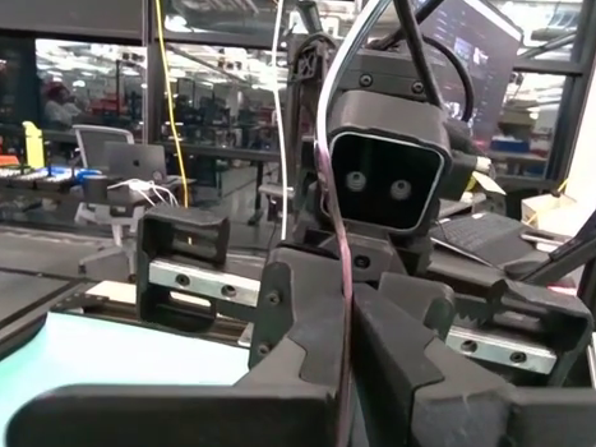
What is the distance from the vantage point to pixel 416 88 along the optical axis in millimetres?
206

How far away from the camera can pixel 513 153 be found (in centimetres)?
316.2

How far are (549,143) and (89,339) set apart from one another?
339.8cm

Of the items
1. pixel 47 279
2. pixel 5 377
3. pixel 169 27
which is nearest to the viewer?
pixel 5 377

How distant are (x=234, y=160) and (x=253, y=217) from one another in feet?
1.88

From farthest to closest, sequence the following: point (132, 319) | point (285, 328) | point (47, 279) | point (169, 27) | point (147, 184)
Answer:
1. point (169, 27)
2. point (47, 279)
3. point (147, 184)
4. point (132, 319)
5. point (285, 328)

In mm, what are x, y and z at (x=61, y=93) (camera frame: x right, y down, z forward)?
(-1954, -1073, 3439)

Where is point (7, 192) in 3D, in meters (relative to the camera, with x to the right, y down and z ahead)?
(-1.364, -0.147, 1.944)

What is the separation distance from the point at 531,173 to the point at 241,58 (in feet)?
8.17

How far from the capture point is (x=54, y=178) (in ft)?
6.57

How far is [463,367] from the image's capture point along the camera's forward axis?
6.3cm

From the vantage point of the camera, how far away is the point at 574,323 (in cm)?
15.8

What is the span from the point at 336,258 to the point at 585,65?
3.42 meters

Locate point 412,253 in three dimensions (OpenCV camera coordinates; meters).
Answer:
(0.050, 0.013, 0.178)

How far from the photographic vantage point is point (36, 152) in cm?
236.7

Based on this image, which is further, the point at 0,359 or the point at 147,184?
the point at 147,184

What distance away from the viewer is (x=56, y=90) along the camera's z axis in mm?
3431

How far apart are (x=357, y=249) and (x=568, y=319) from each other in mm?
86

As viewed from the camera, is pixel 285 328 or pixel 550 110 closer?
pixel 285 328

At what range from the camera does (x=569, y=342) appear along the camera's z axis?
0.529 ft

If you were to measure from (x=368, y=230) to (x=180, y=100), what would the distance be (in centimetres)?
364.3

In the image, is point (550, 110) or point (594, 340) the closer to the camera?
point (594, 340)

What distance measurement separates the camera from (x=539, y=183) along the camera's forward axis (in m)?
3.20
